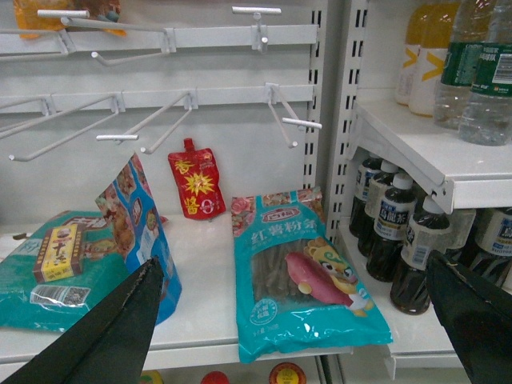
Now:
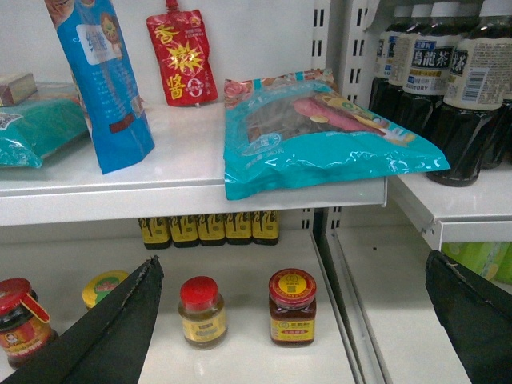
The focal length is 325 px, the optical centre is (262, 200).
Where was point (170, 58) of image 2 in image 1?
[186, 184]
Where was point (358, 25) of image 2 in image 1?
[341, 153]
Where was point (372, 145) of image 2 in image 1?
[341, 320]
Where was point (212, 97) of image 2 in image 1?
[221, 210]
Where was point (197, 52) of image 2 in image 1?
[209, 178]
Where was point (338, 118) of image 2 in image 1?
[319, 284]
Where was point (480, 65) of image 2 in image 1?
[423, 244]
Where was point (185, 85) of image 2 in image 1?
[199, 205]
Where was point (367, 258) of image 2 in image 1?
hidden
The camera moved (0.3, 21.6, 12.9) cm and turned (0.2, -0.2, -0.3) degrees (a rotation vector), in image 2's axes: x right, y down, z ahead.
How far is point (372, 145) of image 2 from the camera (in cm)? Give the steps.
In image 1: (341, 320)
Lens distortion: small
Without the rotation = (341, 320) rotated by (-0.2, 0.2, 0.3) degrees = (342, 322)
Parallax in y = 322 − 145 = 177 px
Pixels from centre = 322 − 200 = 122 px
Depth = (focal length × move down − pixels from centre × move ahead) / parallax = (325 × 21.6 − 122 × 12.9) / 177 = (7020 − 1573.8) / 177 = 5446.2 / 177 = 30.8 cm
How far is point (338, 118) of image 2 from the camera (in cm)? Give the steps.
In image 1: (319, 284)
Lens distortion: small
Without the rotation = (319, 284) rotated by (-0.2, 0.2, 0.3) degrees = (320, 286)
Parallax in y = 286 − 118 = 168 px
Pixels from centre = 286 − 200 = 86 px
Depth = (focal length × move down − pixels from centre × move ahead) / parallax = (325 × 21.6 − 86 × 12.9) / 168 = (7020 − 1109.4) / 168 = 5910.6 / 168 = 35.2 cm
